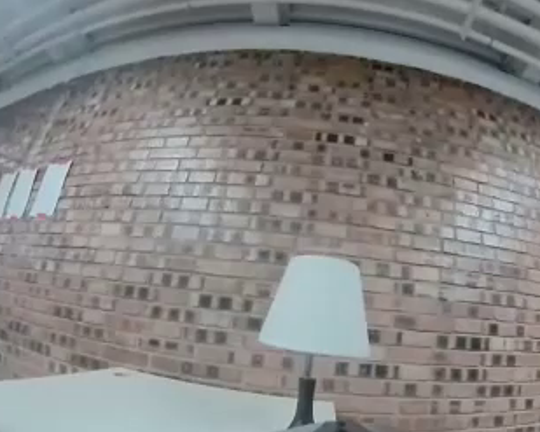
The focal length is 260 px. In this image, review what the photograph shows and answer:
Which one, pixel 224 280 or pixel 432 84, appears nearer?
pixel 224 280

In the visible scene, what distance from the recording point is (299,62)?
1.370 metres

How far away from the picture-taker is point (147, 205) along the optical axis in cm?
112.4

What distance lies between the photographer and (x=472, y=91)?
118.1 centimetres

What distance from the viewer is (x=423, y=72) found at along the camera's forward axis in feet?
4.144

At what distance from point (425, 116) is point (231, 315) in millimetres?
1215

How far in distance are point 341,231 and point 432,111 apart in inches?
31.47

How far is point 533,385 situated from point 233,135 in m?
1.649

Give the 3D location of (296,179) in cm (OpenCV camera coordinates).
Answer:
(9.9, -14.5, 105.8)

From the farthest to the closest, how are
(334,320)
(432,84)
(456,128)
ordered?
(432,84) → (456,128) → (334,320)

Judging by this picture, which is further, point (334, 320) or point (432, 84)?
point (432, 84)

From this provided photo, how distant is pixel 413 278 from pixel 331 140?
2.160 feet

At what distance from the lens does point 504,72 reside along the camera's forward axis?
4.073ft

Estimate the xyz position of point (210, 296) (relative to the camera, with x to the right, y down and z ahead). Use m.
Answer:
(-0.217, 0.274, 0.917)

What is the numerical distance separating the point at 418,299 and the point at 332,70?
1179mm

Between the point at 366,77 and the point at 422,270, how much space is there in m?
1.001

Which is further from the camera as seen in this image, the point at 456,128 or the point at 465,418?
the point at 456,128

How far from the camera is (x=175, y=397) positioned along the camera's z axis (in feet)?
2.031

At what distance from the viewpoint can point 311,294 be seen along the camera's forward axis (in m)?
0.423

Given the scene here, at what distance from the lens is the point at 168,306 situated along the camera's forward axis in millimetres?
928

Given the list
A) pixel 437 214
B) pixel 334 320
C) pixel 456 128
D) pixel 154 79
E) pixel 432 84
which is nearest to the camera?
pixel 334 320

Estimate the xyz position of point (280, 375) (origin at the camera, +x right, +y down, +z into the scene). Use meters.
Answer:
(0.015, 0.514, 0.763)

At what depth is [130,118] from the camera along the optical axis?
1.383 m
